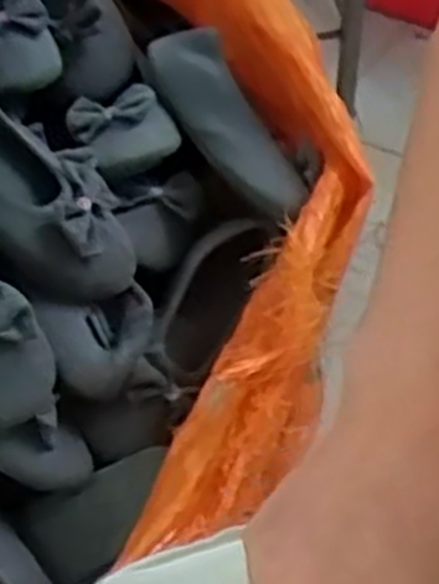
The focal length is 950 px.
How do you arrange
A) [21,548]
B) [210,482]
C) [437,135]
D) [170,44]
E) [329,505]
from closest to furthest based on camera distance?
[329,505]
[437,135]
[210,482]
[21,548]
[170,44]

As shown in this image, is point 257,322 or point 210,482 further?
point 257,322

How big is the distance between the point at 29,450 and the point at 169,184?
25.9 centimetres

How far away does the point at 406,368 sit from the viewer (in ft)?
1.012

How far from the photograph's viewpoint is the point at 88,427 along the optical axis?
706 millimetres

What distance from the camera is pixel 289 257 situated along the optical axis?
64.1 centimetres

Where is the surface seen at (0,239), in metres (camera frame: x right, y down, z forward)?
(-0.150, -0.035, 0.654)

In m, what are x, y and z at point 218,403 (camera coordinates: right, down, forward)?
(0.000, 0.072, 0.610)

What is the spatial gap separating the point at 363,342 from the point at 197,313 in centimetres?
45.9

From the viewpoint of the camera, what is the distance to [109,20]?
33.86 inches

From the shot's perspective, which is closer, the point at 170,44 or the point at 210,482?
the point at 210,482

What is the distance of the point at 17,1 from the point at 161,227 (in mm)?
239

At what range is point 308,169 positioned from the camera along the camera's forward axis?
759mm

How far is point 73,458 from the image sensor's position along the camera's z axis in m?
0.679

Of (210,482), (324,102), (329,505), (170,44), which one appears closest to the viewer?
(329,505)

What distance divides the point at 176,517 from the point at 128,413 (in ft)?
0.485

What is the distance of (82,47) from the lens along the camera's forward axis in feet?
2.818

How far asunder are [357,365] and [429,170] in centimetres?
7.6

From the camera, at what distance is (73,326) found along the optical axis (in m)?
0.691

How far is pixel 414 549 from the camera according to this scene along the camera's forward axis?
0.285 metres

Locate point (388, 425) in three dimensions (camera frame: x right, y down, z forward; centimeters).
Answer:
(5.4, 4.3, 30.5)
